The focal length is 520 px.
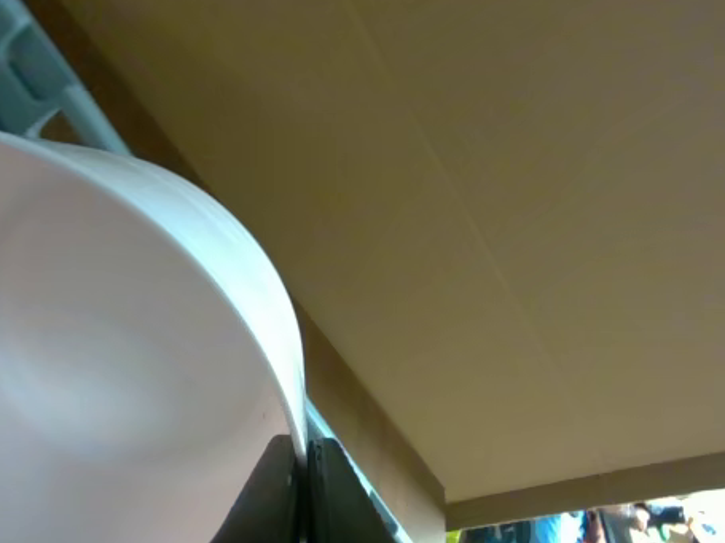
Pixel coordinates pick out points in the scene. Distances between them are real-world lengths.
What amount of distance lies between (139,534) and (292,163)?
0.339 m

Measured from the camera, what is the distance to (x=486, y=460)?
59.6cm

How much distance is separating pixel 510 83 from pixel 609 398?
1.052 feet

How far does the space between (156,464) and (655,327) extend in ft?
1.468

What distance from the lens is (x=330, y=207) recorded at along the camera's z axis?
45.4cm

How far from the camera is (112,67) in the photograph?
0.403 m

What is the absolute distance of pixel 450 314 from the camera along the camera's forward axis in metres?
0.496

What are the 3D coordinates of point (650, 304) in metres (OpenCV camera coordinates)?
(0.239, 0.028, 0.462)

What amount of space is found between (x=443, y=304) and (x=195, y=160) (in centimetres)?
26.2

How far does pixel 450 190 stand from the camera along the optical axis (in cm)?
42.9

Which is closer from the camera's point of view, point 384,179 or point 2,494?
point 2,494

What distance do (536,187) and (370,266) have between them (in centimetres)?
15.4

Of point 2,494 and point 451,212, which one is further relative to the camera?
point 451,212

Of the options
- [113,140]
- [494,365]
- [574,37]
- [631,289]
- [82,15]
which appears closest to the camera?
[113,140]

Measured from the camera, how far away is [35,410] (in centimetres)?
14.0

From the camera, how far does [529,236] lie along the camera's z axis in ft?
1.451

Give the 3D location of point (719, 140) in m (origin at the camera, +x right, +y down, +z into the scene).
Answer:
(0.241, -0.089, 0.381)

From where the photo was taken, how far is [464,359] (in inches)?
20.57

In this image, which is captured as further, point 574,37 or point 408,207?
point 408,207

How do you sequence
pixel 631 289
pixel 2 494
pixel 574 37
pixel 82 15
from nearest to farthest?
pixel 2 494 < pixel 574 37 < pixel 82 15 < pixel 631 289

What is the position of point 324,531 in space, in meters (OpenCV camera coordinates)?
(-0.005, 0.031, 0.061)

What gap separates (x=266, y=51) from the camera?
0.388 metres

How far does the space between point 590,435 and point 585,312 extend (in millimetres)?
156
